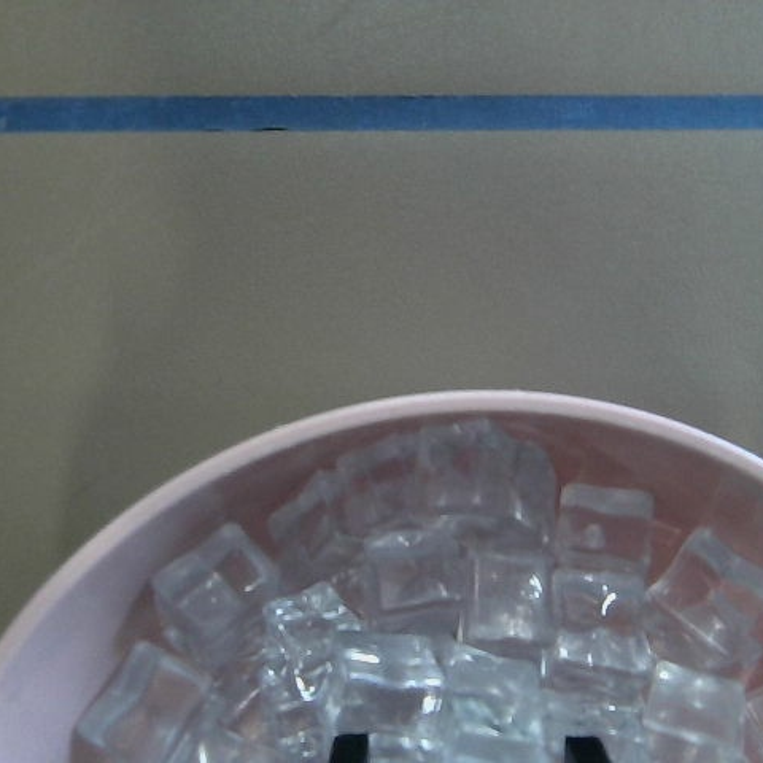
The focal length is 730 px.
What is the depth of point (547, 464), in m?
0.169
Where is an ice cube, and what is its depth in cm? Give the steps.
Position in the image: (213, 588)
Endpoints: (166, 637), (272, 563)
Apparent size = √((272 - 166)² + (637 - 563)²) = 129 px
Real size ≈ 3.1 cm
Depth = focal length · real size / apparent size = 730 · 3.1 / 129 = 17.5 cm
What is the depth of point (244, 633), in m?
0.177
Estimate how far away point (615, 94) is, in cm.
22.1
